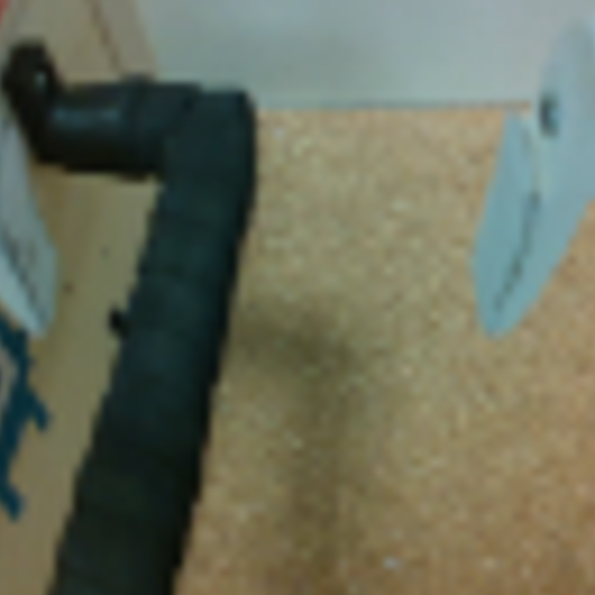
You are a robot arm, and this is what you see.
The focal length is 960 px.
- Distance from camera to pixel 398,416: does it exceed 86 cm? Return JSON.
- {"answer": false}
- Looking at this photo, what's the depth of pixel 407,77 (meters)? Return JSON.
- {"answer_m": 0.514}
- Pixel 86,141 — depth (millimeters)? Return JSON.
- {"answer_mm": 316}
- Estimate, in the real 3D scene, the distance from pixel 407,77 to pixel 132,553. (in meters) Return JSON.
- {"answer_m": 0.353}
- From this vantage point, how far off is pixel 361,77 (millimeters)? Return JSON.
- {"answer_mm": 521}
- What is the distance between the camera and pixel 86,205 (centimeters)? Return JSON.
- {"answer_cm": 36.4}
